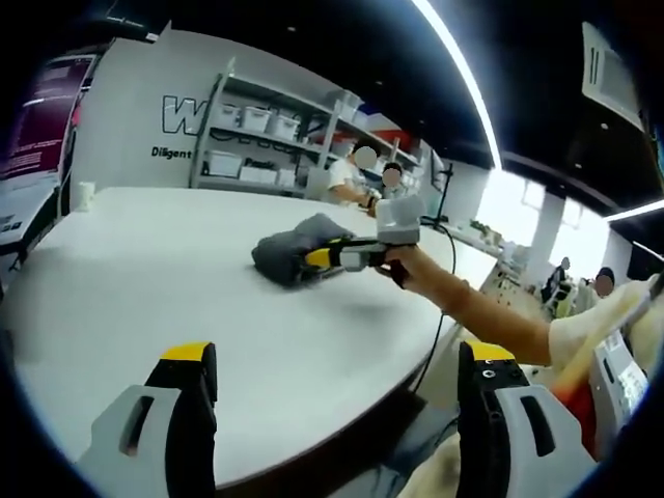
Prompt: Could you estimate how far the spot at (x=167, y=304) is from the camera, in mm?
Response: Maybe 215 mm.

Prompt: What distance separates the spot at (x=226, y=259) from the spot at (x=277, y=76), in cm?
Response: My estimate is 313.0 cm.

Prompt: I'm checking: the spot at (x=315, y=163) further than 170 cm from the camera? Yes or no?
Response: yes

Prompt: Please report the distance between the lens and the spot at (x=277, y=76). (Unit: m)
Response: Depth: 2.282 m.

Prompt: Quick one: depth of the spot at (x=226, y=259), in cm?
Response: Around 38.2 cm.

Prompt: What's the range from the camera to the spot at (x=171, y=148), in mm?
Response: I'd say 1835 mm.

